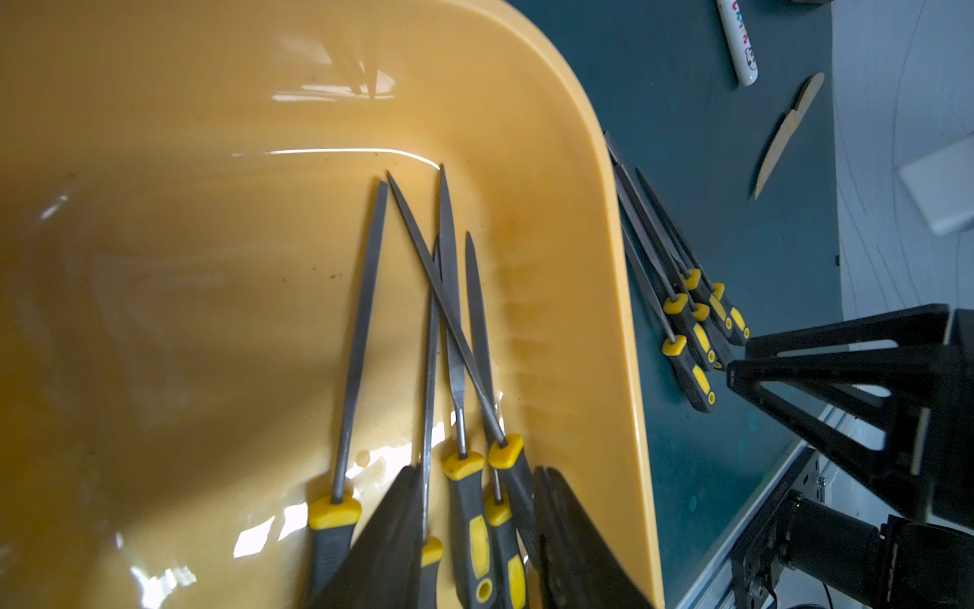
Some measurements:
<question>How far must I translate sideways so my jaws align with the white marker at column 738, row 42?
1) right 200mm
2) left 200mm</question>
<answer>1) right 200mm</answer>
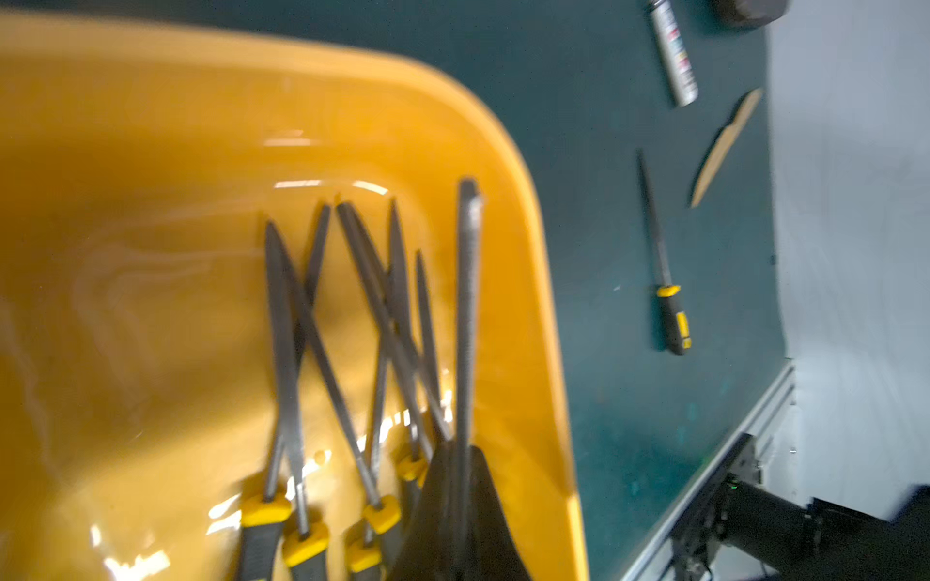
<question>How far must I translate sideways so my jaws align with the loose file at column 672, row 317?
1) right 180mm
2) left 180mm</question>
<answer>1) right 180mm</answer>
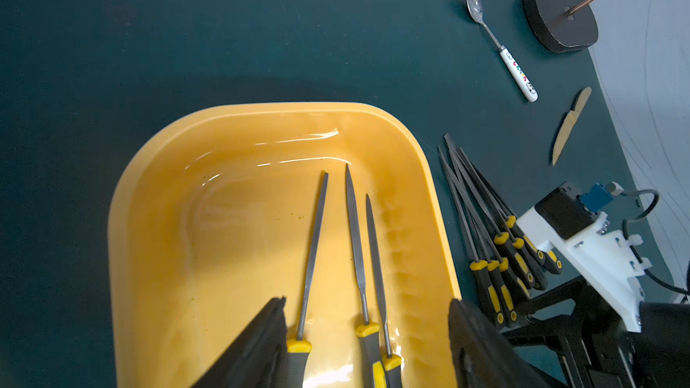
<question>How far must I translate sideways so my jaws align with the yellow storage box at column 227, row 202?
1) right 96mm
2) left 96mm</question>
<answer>2) left 96mm</answer>
